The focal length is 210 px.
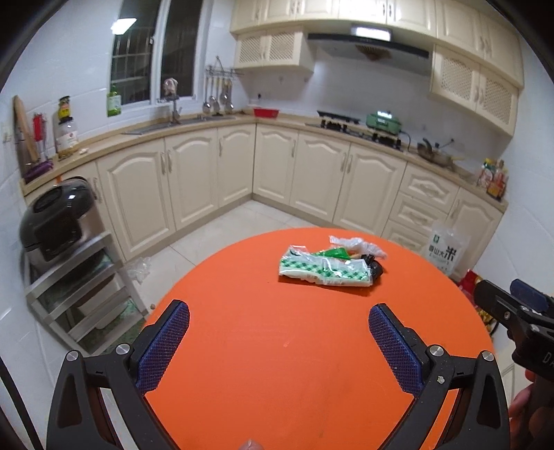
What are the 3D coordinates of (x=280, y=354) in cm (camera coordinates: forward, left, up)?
(26.0, 0.1, -14.4)

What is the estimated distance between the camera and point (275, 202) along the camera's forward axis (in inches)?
82.53

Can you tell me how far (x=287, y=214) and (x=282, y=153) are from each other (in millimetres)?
551

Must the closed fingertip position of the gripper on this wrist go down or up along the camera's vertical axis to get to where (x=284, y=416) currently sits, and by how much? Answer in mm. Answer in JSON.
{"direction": "down", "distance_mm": 161}

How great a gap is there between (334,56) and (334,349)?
236.4 cm

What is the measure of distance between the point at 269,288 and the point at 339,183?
151.0cm

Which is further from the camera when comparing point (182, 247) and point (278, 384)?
point (182, 247)

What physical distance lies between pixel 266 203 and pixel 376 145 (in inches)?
46.26

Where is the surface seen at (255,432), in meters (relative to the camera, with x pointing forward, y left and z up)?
(0.175, 0.027, -0.207)

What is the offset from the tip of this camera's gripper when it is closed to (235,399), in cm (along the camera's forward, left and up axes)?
(7.6, 5.2, -14.7)

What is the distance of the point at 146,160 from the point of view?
3.702 feet

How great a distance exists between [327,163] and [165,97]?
4.876 ft

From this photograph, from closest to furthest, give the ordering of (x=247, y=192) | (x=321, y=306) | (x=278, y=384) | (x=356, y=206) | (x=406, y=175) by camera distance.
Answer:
(x=278, y=384) → (x=321, y=306) → (x=406, y=175) → (x=356, y=206) → (x=247, y=192)

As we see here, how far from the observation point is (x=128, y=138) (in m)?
0.999

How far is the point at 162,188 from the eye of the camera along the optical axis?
4.353ft

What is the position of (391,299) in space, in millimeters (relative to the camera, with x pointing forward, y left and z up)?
(342, -190, -99)

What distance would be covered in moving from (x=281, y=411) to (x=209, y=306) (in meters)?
0.181

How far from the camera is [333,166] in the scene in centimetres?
164.2

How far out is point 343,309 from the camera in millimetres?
324

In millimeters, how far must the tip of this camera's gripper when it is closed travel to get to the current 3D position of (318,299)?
222

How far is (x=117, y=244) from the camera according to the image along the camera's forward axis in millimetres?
1139

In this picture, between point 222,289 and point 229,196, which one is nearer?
point 222,289

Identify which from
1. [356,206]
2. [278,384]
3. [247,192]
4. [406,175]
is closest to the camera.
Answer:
[278,384]

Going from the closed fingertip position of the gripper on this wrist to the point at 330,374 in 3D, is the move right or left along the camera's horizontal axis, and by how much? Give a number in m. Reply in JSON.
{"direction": "right", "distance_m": 0.062}

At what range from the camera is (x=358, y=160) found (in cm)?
151.1

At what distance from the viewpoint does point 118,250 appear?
1.163m

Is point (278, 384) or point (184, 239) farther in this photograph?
point (184, 239)
